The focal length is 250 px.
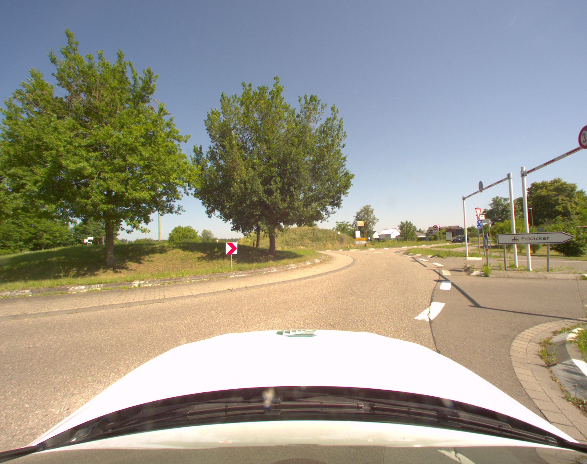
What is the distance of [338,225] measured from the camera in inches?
2806

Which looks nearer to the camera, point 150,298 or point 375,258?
point 150,298

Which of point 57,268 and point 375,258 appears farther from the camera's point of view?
point 375,258

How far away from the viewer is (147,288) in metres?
7.43

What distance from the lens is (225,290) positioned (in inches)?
279

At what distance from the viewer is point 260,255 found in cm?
1529

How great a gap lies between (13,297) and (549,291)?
46.7 feet

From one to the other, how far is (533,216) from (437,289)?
59.4 metres

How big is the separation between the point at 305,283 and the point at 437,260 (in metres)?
9.98

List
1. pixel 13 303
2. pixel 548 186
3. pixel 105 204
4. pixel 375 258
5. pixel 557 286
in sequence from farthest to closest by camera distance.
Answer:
pixel 548 186 > pixel 375 258 > pixel 105 204 > pixel 557 286 > pixel 13 303

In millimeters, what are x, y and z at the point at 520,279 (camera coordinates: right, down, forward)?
(7721, 1588, 8315)

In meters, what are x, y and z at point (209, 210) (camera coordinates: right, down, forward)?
(-4.85, -1.20, 14.08)

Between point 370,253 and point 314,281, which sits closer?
point 314,281

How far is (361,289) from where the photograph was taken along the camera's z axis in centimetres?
715

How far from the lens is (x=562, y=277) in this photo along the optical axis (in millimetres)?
8222

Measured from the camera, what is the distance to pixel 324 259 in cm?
1583

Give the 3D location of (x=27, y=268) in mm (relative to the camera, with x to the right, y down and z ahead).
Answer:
(-11095, 1486, 10190)

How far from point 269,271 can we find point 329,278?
2744 mm

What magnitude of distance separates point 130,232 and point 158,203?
2834 millimetres

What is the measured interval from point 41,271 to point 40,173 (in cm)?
502

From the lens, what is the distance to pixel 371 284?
777 centimetres

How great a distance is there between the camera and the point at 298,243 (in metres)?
45.6

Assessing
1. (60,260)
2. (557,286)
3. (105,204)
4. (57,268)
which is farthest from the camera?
(60,260)
